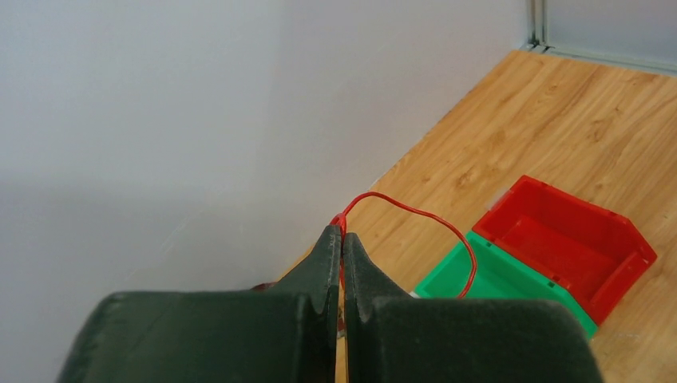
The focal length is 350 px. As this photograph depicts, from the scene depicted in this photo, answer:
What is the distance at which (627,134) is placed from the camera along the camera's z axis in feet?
1.846

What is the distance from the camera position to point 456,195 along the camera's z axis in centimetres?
63.3

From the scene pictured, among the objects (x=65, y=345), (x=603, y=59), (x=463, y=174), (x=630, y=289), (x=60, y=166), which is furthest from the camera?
(x=603, y=59)

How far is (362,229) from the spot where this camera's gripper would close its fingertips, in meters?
0.532

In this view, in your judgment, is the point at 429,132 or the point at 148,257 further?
the point at 429,132

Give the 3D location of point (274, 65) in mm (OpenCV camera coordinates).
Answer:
(-102, -189, 499)

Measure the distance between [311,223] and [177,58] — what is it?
1.215 feet

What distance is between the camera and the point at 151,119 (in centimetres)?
43.9

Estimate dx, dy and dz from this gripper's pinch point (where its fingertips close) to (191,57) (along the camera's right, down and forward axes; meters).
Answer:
(-0.193, -0.192, 0.283)

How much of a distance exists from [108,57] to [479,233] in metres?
0.513

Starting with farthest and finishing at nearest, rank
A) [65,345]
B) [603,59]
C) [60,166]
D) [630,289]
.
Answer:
[603,59] → [65,345] → [630,289] → [60,166]

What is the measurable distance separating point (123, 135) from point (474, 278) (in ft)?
1.736

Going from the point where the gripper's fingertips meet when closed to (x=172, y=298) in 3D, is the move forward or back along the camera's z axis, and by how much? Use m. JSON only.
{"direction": "back", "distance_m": 0.115}

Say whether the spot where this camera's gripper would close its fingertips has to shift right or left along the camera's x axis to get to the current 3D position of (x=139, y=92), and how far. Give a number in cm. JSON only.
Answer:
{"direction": "left", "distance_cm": 25.0}

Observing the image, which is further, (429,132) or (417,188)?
(429,132)

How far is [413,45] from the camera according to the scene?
63.0cm

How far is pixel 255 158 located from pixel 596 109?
607mm

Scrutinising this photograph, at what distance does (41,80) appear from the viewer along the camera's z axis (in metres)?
0.363

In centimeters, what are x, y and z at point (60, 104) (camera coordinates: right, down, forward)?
(-31.7, -10.1, 38.0)

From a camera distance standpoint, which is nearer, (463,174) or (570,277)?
(570,277)

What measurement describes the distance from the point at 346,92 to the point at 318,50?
0.291 ft

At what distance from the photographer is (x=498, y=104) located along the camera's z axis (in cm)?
71.9

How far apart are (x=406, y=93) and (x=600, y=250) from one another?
413mm

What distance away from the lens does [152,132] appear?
44.7cm

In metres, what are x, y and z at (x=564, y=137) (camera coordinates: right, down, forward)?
(0.391, -0.102, 0.609)

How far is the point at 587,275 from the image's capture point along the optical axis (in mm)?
467

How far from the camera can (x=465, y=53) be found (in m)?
0.717
